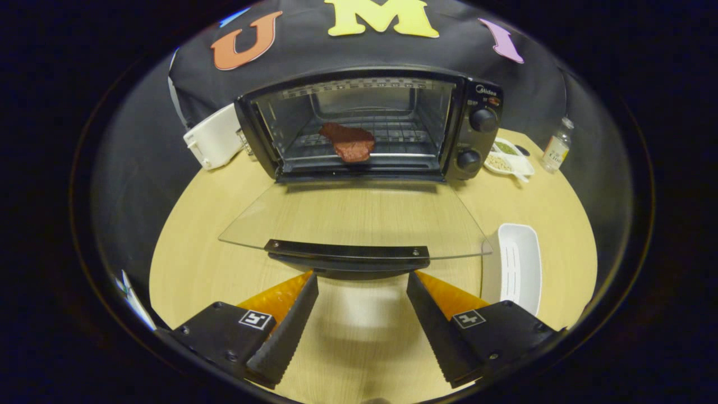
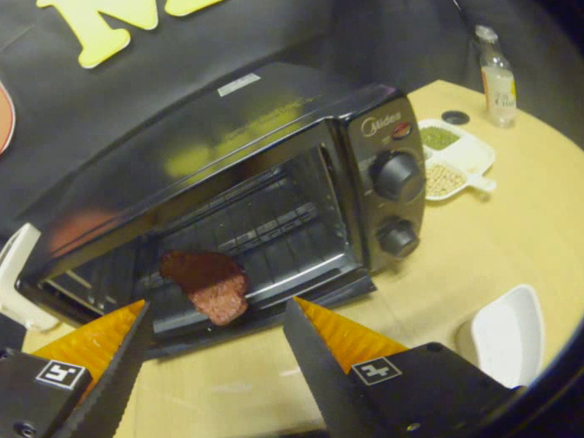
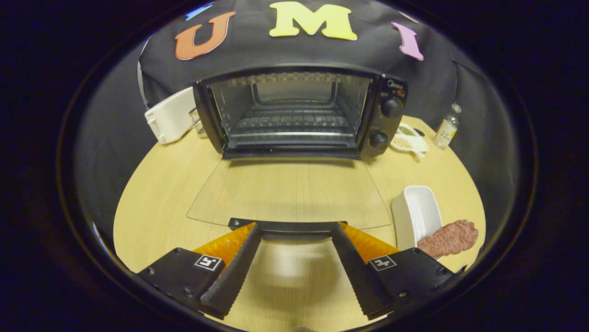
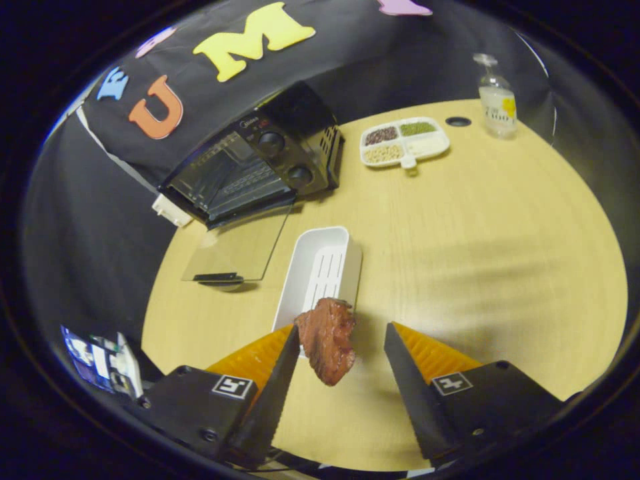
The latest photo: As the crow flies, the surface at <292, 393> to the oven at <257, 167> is 507 millimeters.
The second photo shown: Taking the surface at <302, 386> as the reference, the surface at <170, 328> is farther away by 37 millimeters.
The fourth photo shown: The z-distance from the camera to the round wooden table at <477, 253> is 168 millimeters.
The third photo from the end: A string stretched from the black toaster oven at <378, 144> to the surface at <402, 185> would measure 32 millimeters.
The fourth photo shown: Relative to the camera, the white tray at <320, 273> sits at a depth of 250 millimeters.
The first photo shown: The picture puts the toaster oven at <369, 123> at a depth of 339 millimeters.
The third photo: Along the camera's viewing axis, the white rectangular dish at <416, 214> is 176 millimeters out.
